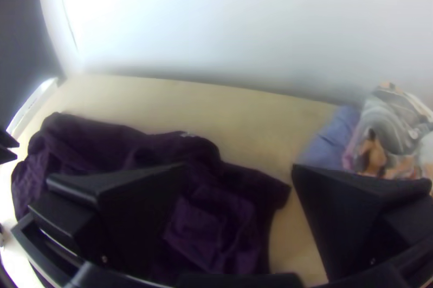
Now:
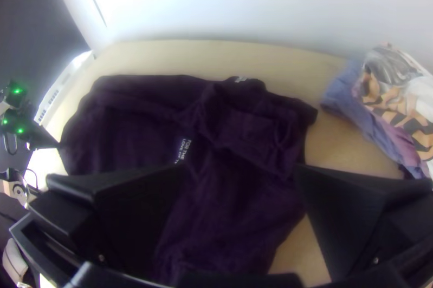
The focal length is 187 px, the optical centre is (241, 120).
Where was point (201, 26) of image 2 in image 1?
[165, 60]
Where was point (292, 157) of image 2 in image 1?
[247, 266]
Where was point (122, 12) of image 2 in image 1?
[91, 37]
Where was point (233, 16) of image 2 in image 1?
[198, 50]
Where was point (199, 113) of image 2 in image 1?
hidden
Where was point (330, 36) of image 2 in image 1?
[311, 72]
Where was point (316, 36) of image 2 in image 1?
[294, 73]
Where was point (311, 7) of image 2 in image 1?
[288, 38]
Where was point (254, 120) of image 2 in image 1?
[189, 218]
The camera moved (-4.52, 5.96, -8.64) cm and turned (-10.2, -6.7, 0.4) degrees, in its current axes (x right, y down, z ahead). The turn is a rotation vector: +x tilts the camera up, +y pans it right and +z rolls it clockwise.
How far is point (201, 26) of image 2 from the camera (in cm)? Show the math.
In image 1: (165, 60)
Lens distortion: too large to triangulate
Depth ≈ 68.9 cm
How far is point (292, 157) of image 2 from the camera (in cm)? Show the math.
In image 1: (247, 266)
Lens distortion: too large to triangulate
Depth ≈ 24.0 cm
